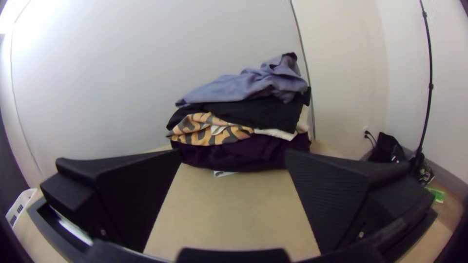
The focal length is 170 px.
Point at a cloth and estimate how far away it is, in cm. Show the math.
Position in the image: (194, 131)
Endpoints: (210, 112), (210, 144)
Span in pixels = 144 - 112 = 32 px
Actual span ≈ 6.8 cm
Distance = focal length * actual span / span in pixels = 170 * 6.8 / 32 = 36.1 cm
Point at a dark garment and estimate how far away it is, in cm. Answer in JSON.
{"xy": [254, 154], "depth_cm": 28.9}
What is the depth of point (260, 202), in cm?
24.2
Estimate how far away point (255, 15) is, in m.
0.628
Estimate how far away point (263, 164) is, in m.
0.287
